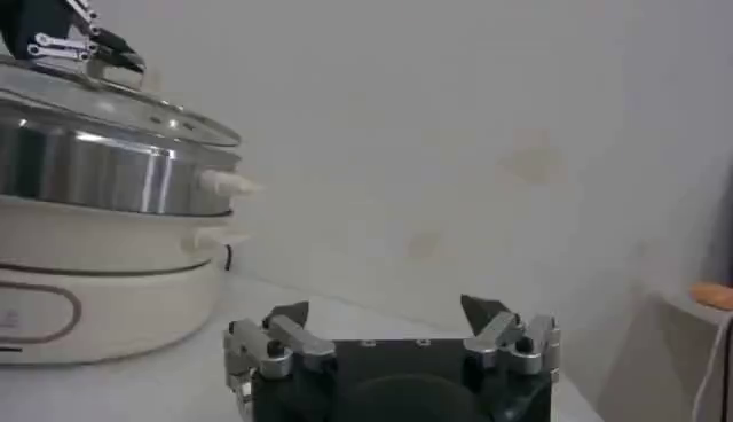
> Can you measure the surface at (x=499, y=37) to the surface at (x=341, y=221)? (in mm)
426 mm
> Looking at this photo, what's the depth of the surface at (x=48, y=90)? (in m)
0.30 m
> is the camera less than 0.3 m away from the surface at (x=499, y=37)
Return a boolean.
False
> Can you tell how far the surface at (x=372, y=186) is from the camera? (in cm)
69 cm
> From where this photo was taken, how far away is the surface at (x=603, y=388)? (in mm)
644 mm
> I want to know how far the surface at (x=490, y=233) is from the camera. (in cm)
66 cm
